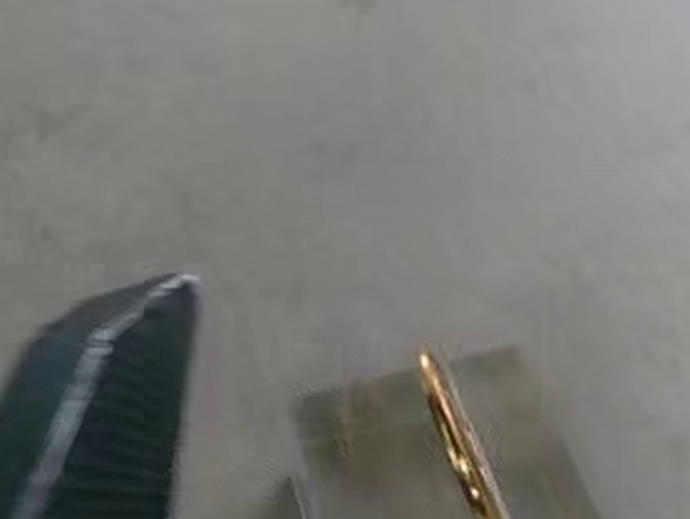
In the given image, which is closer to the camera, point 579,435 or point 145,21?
point 579,435

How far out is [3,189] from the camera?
6.38 inches

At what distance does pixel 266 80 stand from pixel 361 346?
0.061m

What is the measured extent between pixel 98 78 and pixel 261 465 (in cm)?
8.6

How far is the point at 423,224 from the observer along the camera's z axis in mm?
156

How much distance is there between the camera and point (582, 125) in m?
0.171

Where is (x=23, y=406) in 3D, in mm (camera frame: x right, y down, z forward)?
(-24, 11, 73)

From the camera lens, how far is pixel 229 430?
0.133m

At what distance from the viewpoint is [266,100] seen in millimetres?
176

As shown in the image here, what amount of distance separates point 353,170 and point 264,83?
0.090ft

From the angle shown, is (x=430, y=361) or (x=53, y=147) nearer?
(x=430, y=361)

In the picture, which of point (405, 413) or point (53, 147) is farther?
point (53, 147)

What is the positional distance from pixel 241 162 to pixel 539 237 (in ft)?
0.169

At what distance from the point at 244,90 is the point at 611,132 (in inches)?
2.60

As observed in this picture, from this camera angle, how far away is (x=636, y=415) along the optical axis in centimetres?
13.3

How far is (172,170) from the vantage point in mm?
165

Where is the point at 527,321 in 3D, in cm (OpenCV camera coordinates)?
(2.7, 0.9, 14.4)

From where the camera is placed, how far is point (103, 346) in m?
0.079

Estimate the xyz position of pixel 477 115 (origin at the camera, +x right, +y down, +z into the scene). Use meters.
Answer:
(0.024, -0.026, 0.172)

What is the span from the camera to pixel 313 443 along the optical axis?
127 millimetres

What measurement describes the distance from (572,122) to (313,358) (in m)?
0.066
